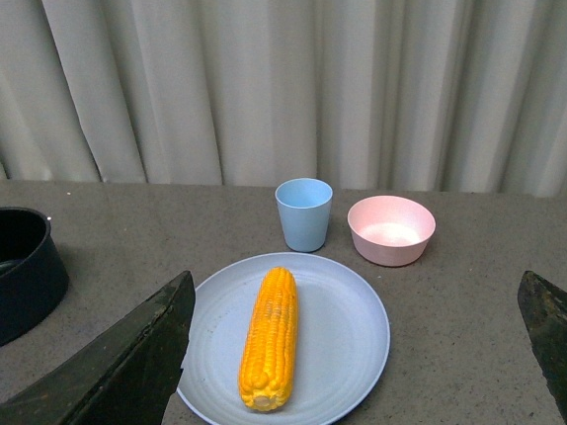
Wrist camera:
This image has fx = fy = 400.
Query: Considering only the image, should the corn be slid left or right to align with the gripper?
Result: Right
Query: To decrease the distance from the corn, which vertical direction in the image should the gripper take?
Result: Down
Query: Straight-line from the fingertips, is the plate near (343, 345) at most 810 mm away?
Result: Yep
